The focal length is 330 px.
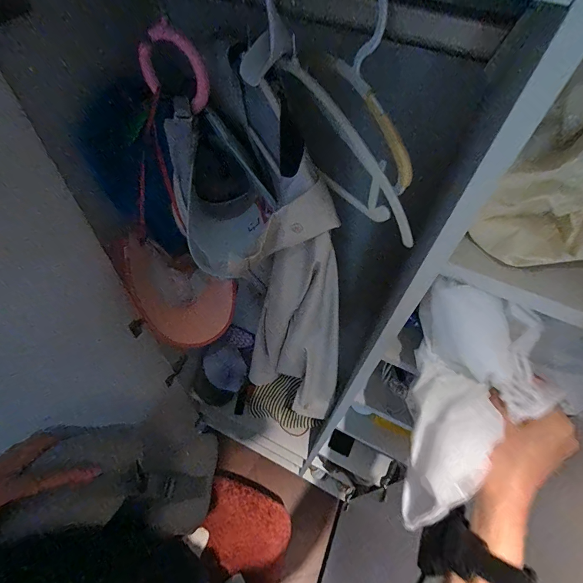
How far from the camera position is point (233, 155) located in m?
0.568

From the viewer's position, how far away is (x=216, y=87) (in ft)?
1.516

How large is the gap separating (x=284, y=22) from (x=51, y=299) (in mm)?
618

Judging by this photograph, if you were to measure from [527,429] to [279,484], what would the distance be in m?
1.715

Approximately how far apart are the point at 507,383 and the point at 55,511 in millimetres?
437

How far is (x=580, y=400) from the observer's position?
36.1cm

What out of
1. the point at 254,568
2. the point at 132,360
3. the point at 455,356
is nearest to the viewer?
the point at 455,356

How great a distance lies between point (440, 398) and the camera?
339mm

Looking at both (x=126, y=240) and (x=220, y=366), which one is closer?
(x=126, y=240)

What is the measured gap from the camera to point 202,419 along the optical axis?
133.2 cm

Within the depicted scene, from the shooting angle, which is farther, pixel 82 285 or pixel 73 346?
pixel 73 346

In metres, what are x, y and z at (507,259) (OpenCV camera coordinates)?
(0.192, -0.028, 0.297)

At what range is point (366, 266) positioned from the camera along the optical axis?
541mm

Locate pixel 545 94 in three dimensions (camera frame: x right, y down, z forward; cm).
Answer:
(14.4, -11.2, 18.9)

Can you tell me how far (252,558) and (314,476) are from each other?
45.2 centimetres

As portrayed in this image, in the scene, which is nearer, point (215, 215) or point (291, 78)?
point (291, 78)

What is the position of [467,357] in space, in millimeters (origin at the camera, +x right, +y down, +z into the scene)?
(188, 70, 356)

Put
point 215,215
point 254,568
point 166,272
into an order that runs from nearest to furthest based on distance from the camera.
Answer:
point 215,215 < point 166,272 < point 254,568

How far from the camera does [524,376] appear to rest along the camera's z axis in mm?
312

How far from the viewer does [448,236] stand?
282 millimetres

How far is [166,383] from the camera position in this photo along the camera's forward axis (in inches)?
44.81

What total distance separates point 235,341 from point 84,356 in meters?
0.565

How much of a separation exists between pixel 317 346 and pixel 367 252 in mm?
215
